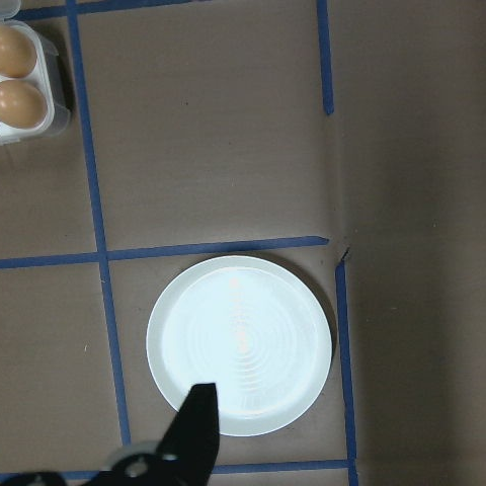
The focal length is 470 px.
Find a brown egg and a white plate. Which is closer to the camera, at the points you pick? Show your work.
Brown egg: pixel (16, 101), depth ≈ 40.1 cm
White plate: pixel (236, 324), depth ≈ 46.7 cm
Compare the depths: 40.1 < 46.7
Closer: brown egg
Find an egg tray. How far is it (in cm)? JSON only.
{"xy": [45, 75], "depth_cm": 42.1}
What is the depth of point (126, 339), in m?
0.480
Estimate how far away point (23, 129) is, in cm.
42.0
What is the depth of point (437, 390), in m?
0.469
